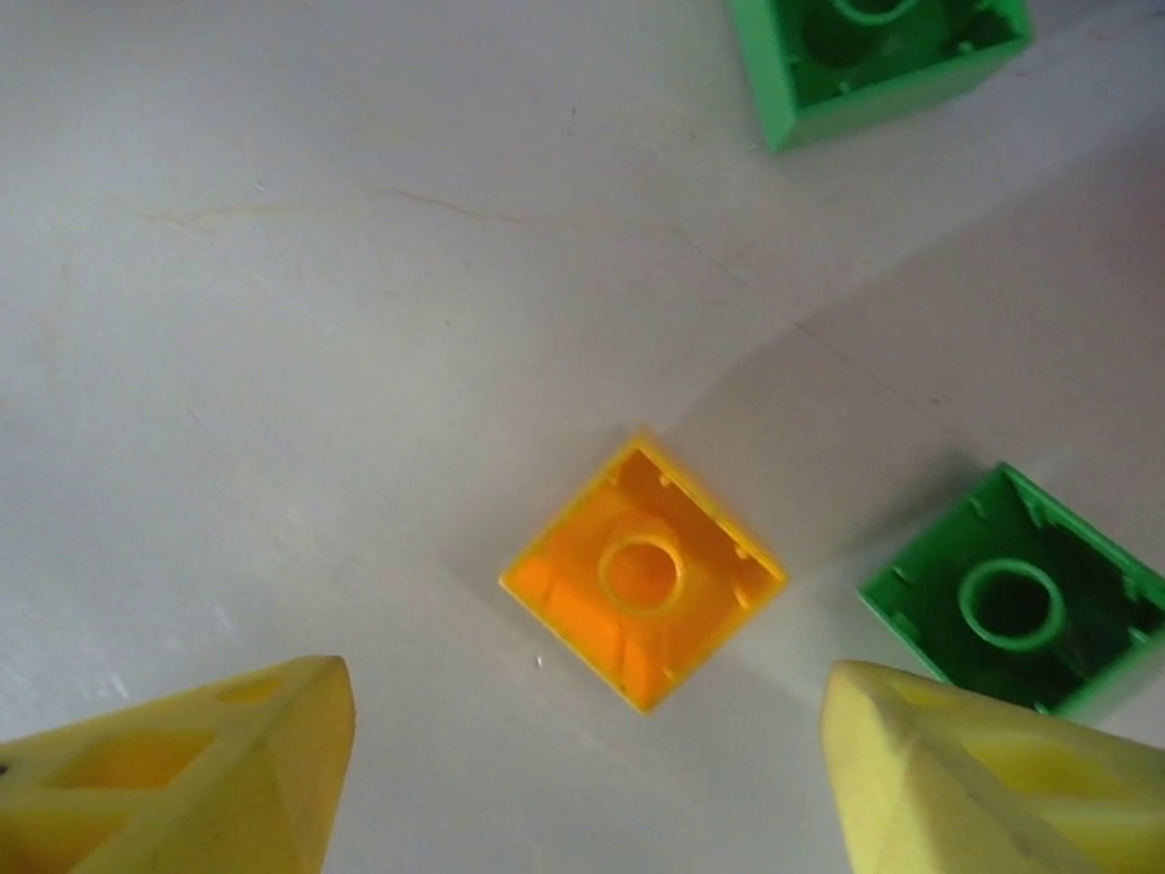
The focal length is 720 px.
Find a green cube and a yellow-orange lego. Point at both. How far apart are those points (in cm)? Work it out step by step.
Green cube: at (834, 64), depth ≈ 9.8 cm
Yellow-orange lego: at (645, 578), depth ≈ 11.1 cm
Gap in the image plane ≈ 7.8 cm
Depth gap = 11.1 - 9.8 = 1.3 cm
Distance = √(gap in the image plane² + depth gap²) = √(7.8² + 1.3²) = 7.9 cm
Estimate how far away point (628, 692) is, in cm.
11.0
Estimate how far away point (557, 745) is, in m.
0.137
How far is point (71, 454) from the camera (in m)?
0.139
